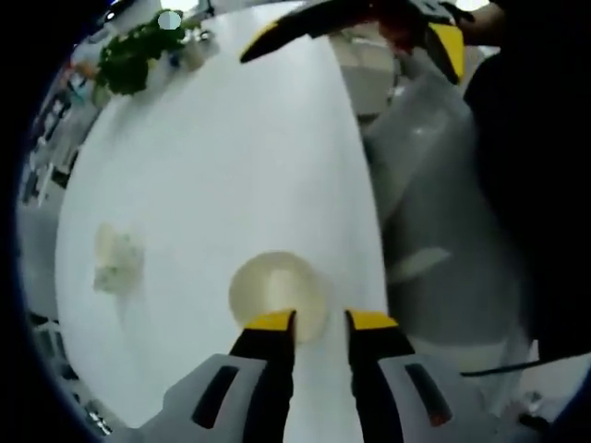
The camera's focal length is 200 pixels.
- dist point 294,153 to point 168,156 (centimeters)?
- 25.3 centimeters
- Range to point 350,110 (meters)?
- 0.311 meters
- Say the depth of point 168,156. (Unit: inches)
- 11.1 inches
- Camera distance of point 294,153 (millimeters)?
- 281 millimeters
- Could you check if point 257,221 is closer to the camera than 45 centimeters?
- yes
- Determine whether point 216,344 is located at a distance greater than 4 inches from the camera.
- yes
